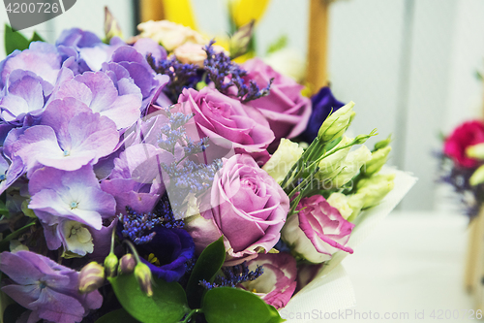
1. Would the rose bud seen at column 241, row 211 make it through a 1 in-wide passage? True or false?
false
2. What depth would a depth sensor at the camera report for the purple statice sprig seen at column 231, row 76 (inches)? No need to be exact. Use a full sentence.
Along the camera's viewing axis, the purple statice sprig seen at column 231, row 76 is 12 in out.
